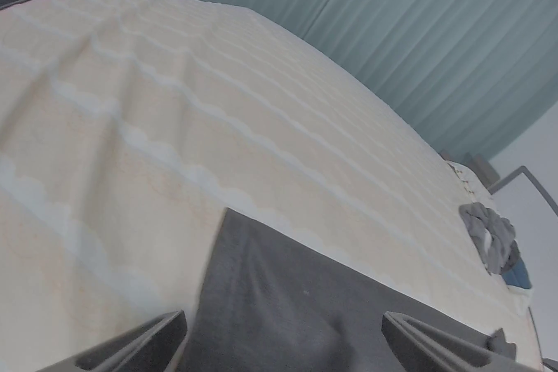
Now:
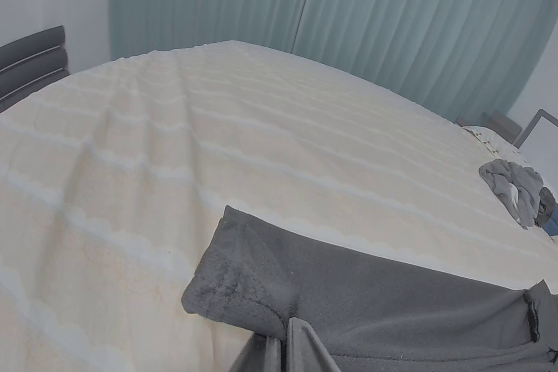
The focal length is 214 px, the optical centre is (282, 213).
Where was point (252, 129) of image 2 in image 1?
[260, 104]
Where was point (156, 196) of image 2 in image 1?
[121, 162]
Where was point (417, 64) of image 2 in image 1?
[421, 88]
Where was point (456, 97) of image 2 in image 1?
[447, 130]
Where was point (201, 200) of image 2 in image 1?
[184, 181]
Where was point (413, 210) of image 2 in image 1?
[411, 240]
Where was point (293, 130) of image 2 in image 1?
[304, 118]
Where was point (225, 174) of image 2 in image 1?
[222, 151]
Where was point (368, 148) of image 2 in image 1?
[375, 161]
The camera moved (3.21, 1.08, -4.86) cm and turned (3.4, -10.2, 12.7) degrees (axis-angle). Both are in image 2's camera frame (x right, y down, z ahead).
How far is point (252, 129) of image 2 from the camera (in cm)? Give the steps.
In image 1: (260, 104)
Lens distortion: too large to triangulate
Depth ≈ 28.1 cm
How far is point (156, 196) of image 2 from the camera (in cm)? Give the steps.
In image 1: (121, 162)
Lens distortion: too large to triangulate
Depth ≈ 16.9 cm
